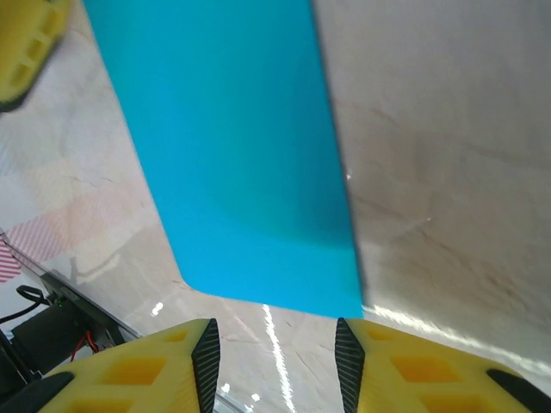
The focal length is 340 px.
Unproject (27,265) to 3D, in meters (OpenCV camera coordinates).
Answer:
(-0.400, 0.094, 0.548)

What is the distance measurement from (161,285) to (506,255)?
0.615 ft

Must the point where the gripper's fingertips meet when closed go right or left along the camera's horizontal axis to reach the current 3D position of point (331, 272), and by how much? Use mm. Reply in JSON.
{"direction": "right", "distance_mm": 18}

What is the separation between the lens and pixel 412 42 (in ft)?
0.218

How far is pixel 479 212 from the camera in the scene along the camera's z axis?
0.073 m

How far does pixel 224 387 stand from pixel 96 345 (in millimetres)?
252

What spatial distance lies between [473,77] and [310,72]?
0.117ft

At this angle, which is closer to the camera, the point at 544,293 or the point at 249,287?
the point at 544,293

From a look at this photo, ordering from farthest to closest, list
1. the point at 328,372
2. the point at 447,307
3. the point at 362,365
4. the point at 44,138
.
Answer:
1. the point at 44,138
2. the point at 328,372
3. the point at 447,307
4. the point at 362,365

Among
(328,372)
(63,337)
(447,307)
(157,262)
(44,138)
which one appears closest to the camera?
(447,307)

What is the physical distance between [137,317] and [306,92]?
0.842 ft

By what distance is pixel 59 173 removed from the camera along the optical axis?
0.236 meters

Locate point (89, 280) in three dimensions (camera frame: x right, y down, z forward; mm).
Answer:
(-175, 70, 324)

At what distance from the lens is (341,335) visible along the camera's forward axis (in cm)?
8.6

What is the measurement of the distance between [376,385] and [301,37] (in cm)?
7.6

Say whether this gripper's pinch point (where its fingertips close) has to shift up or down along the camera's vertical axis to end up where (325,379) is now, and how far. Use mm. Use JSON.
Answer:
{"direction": "down", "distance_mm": 37}

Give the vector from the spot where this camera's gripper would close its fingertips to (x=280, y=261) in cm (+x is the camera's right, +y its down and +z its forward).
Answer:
(0.2, -1.5, 3.1)

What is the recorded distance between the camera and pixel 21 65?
124mm

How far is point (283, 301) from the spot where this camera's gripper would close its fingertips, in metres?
0.042

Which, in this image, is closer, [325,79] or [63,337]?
[325,79]

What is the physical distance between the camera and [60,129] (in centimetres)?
19.9

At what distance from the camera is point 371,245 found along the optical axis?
0.096 meters

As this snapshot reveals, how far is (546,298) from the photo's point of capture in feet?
0.239

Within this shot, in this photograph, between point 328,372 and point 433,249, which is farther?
point 328,372

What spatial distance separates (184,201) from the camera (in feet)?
0.485

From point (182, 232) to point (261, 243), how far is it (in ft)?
0.171

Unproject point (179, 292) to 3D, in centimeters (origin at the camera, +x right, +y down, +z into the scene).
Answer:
(-5.4, 5.0, 19.8)
